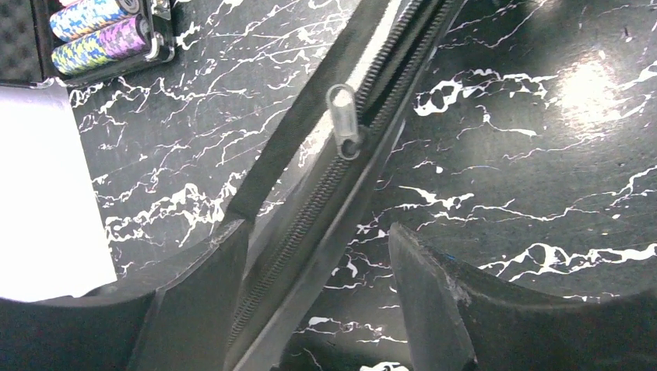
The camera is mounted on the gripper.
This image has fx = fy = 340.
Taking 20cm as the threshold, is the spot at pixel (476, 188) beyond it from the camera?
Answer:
yes
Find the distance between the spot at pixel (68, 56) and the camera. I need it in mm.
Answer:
Approximately 433mm.
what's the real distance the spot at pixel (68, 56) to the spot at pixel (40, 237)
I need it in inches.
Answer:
About 10in apart.
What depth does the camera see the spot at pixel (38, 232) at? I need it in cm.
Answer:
Roughly 45cm from the viewpoint.
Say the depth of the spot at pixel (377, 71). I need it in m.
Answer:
Maybe 0.13m.
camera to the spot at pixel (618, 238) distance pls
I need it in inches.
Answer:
The depth is 10in.
